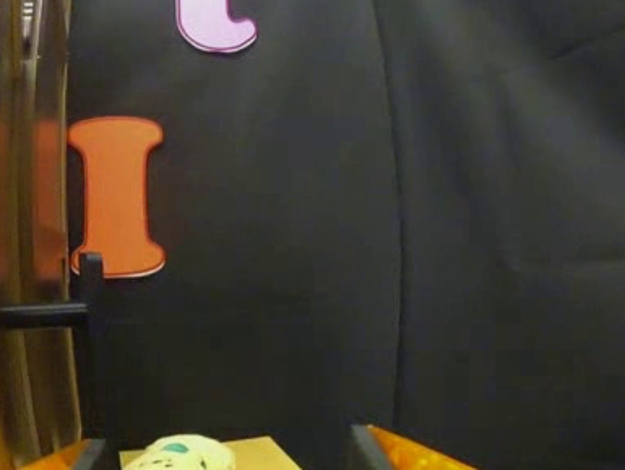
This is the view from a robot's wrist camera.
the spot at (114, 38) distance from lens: 0.904m
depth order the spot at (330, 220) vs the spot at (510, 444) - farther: The spot at (330, 220)
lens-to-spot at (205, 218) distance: 0.969m
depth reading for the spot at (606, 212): 0.702m
